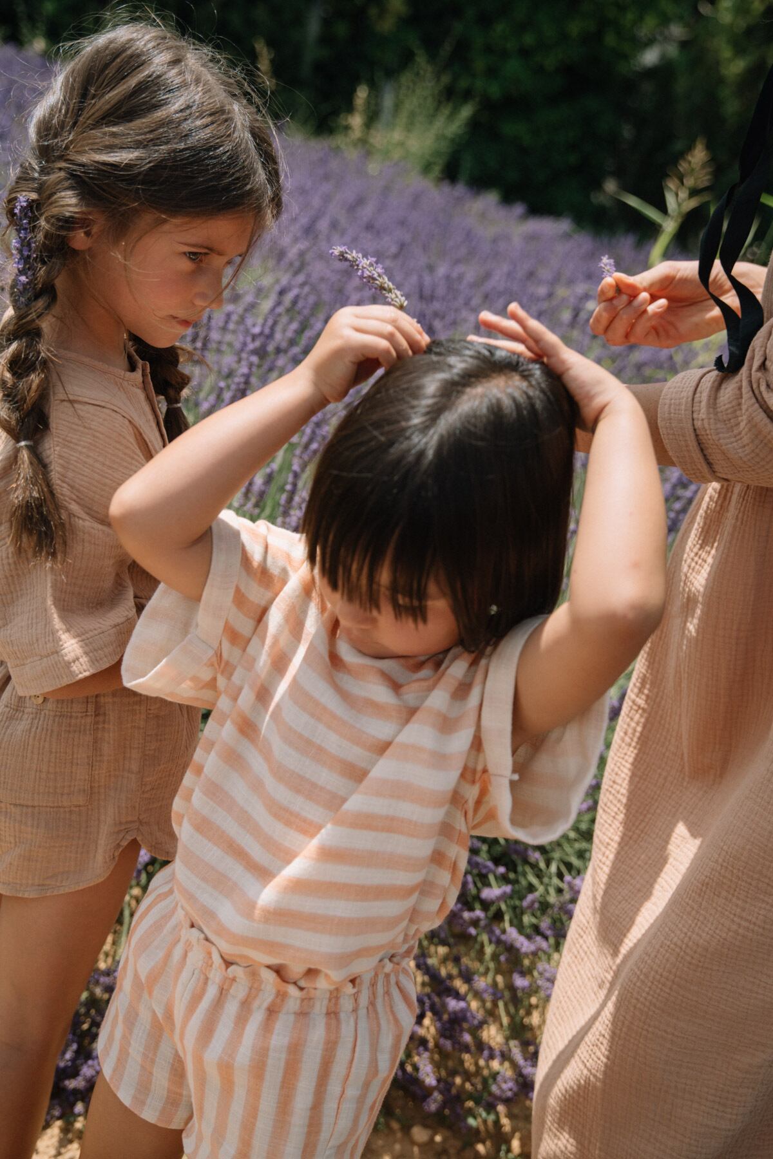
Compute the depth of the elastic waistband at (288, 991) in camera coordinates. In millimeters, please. Its depth is about 1090 mm.
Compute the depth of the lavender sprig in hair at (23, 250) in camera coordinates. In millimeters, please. Its depth is about 1212 mm.
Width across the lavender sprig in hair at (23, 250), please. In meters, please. Maybe 0.017 m.
